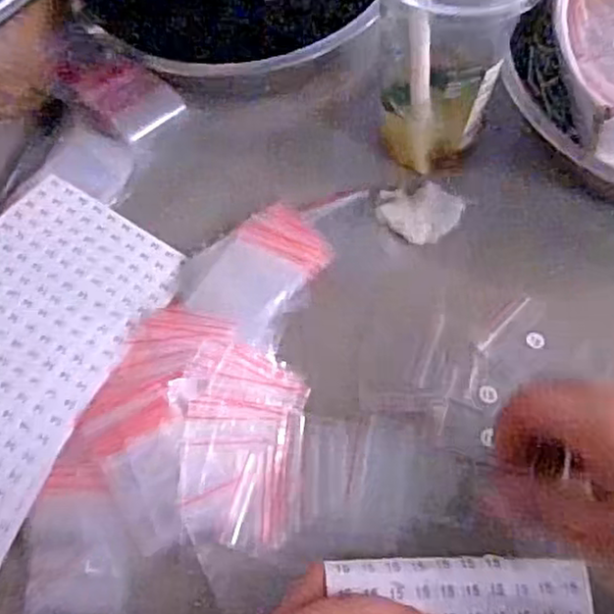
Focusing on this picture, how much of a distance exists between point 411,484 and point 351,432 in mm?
43

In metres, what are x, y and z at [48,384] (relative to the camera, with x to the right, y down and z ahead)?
(-0.150, 0.044, 0.383)

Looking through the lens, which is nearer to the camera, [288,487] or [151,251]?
[288,487]

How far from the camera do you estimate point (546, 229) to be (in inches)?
17.41

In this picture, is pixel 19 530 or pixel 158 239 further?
pixel 158 239

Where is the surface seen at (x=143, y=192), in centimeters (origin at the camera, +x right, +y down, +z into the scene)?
(-11.6, -8.0, 46.0)

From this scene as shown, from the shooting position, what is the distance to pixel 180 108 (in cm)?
48.8

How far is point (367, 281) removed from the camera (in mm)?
434

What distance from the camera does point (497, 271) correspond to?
0.437m

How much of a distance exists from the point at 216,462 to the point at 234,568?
55 mm

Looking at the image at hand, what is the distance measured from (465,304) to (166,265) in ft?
0.627

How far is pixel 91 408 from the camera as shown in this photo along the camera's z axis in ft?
1.247

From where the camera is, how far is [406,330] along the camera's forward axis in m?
0.424

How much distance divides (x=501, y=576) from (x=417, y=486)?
64 millimetres

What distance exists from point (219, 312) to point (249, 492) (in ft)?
0.354

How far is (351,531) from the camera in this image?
1.235 ft

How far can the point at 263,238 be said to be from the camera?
449 mm

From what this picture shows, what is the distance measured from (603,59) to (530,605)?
1.027ft

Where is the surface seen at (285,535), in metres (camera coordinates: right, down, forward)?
(-0.014, 0.121, 0.374)

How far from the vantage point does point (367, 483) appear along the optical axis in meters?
0.388

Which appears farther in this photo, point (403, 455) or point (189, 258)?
point (189, 258)
